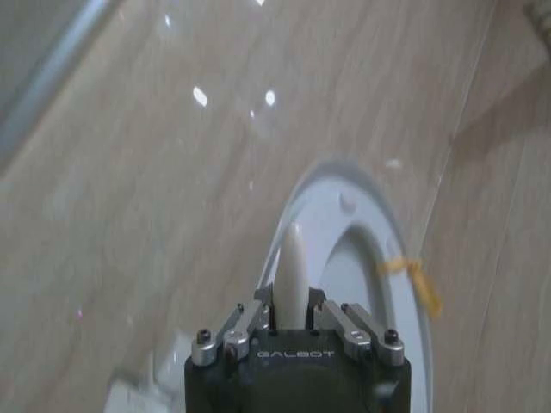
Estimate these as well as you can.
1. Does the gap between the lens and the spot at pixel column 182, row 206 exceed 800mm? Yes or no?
no
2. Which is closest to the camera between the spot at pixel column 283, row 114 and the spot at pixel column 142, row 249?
the spot at pixel column 142, row 249
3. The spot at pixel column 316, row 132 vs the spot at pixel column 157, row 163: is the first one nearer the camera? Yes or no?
no
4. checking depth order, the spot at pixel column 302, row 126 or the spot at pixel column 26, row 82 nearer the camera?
the spot at pixel column 26, row 82
